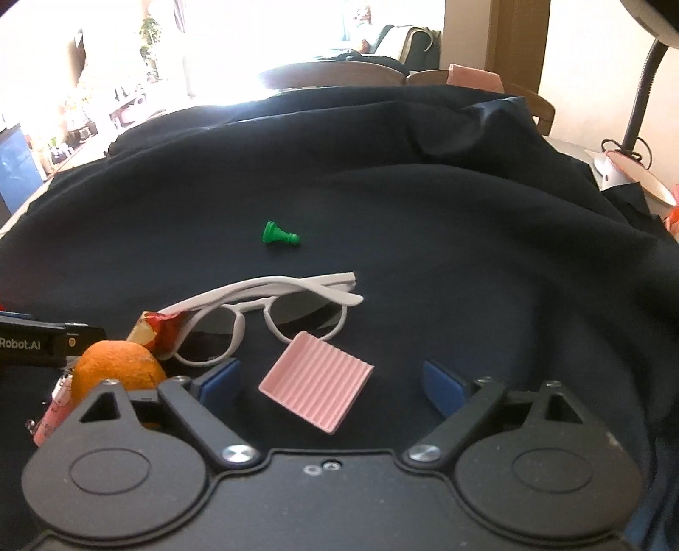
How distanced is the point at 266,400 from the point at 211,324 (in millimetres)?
61

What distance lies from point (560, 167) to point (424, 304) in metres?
0.168

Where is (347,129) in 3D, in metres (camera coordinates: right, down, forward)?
(0.014, -0.148, 0.263)

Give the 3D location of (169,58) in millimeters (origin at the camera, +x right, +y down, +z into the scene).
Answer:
(-2171, -3103, 2933)

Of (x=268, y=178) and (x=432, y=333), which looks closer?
(x=432, y=333)

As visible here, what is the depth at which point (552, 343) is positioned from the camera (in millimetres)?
156

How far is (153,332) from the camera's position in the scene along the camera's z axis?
0.143 meters

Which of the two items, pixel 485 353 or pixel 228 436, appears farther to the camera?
pixel 485 353

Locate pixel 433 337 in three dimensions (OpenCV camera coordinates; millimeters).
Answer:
(56, 26, 167)

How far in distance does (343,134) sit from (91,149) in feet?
9.883

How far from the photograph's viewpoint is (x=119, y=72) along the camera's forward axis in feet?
7.485

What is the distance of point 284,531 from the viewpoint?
38mm

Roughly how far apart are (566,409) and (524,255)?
155 mm

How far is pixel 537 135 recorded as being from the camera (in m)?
0.200

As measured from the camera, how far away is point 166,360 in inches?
6.42

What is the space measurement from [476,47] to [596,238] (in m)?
1.947

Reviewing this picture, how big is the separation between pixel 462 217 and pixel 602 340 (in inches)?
5.36

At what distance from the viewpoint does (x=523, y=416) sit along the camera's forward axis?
0.073m

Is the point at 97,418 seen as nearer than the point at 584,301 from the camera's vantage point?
Yes

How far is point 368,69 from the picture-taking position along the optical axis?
0.693 meters

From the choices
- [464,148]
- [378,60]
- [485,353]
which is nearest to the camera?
[485,353]

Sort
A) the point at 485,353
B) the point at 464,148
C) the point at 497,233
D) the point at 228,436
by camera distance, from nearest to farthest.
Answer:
1. the point at 228,436
2. the point at 485,353
3. the point at 497,233
4. the point at 464,148

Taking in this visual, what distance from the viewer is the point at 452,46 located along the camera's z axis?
4.387ft
